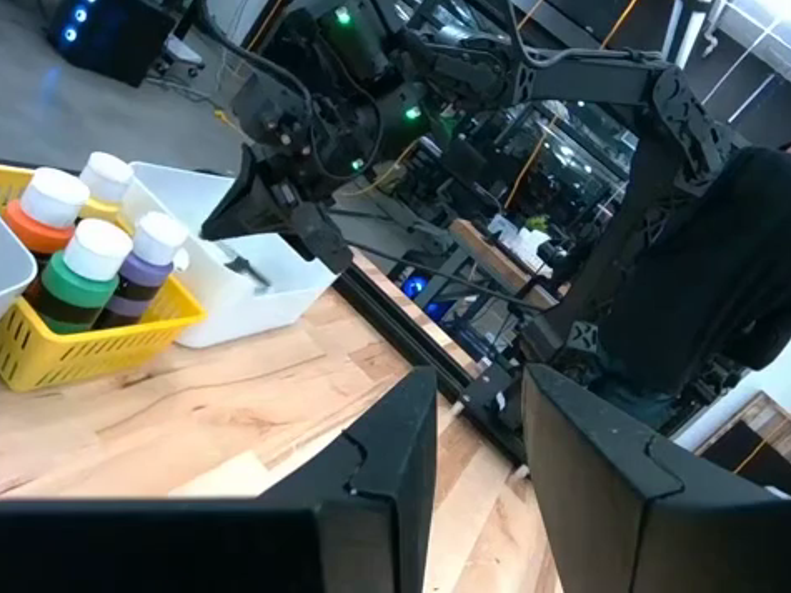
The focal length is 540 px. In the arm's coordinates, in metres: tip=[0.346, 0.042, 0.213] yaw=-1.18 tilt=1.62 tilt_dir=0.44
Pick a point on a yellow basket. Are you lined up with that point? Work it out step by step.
Yellow basket: pixel (100, 340)
Going straight down, the gripper lands: below the image
Gap right in the image ≈ -0.119 m
Gap up in the image ≈ 0.177 m
Image right, in the arm's axes = (cos(yaw), sin(yaw)) = (cos(-1.18), sin(-1.18)) = (0.381, -0.925)
Image up, in the arm's axes = (-sin(yaw), cos(yaw)) = (0.925, 0.381)
Move = gap right * image right + gap up * image up = -0.119 * (0.381, -0.925) + 0.177 * (0.925, 0.381) = (0.118, 0.178) m
New position = tip + move = (0.346, 0.042) + (0.118, 0.178) = (0.464, 0.220) m
Length of the move = sqrt(0.118^2 + 0.178^2) = 0.214 m
Lined up (within 0.02 m)? 0.214 >= 0.02, so no
